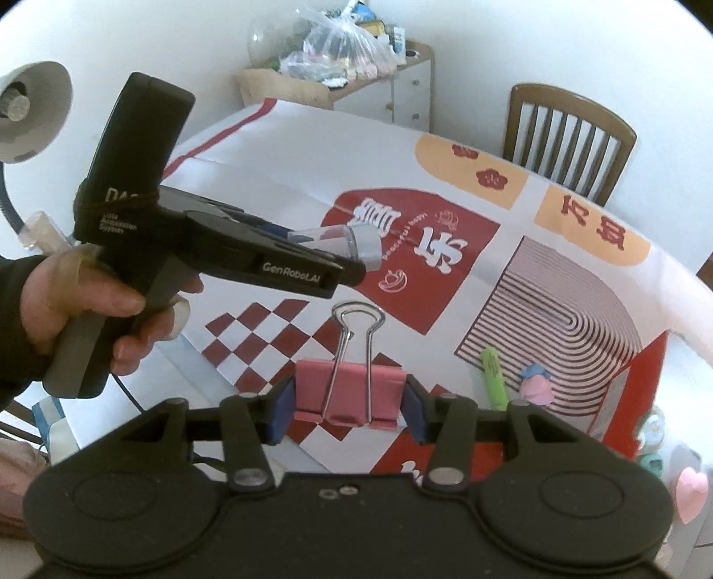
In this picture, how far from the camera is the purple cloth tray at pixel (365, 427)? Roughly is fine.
not in frame
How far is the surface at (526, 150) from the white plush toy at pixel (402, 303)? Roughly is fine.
not in frame
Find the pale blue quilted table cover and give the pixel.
not visible
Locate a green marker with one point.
(493, 377)
